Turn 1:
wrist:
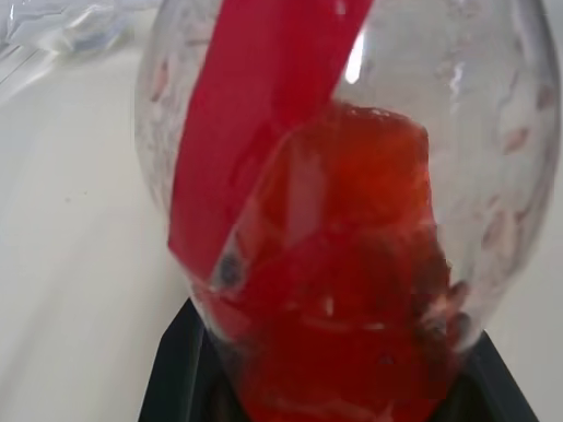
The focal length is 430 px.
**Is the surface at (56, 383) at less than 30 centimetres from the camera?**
yes

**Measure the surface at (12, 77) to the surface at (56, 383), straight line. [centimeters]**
23.5 centimetres

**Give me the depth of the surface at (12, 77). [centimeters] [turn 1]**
29.4 centimetres

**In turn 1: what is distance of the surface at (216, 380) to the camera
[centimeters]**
6.1 centimetres

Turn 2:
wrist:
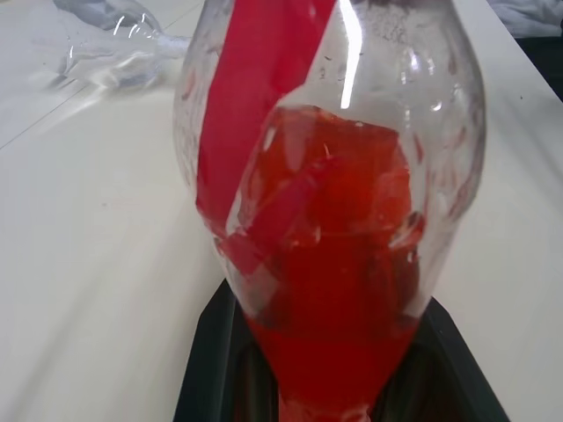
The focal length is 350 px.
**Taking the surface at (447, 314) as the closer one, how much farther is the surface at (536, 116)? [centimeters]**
18.8 centimetres

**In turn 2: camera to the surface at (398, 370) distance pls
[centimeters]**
6.7 centimetres

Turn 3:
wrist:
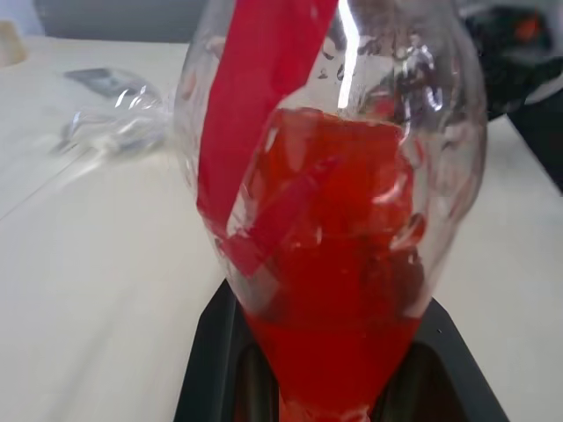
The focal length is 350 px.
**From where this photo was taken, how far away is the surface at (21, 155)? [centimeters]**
31.6 centimetres

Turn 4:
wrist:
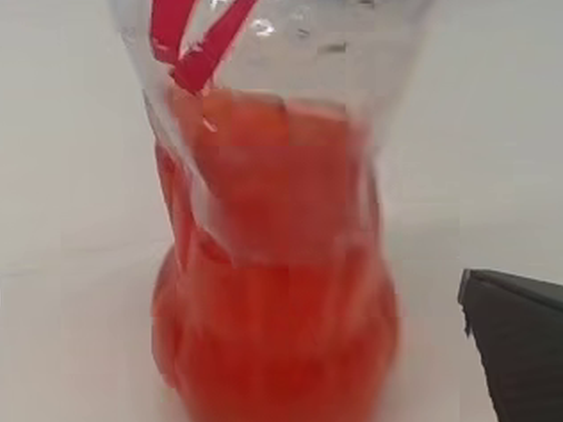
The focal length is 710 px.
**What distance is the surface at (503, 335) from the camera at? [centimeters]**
9.6 centimetres

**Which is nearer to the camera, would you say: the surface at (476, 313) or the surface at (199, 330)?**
the surface at (476, 313)

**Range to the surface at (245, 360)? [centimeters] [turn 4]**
15.9 centimetres

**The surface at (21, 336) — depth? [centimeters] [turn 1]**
16.7 centimetres

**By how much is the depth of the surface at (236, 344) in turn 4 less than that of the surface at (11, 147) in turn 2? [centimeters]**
9.4 centimetres

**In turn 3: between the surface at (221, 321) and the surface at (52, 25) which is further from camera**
the surface at (52, 25)

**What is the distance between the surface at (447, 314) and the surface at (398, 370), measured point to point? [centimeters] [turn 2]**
1.6 centimetres

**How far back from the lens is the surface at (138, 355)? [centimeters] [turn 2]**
15.0 centimetres

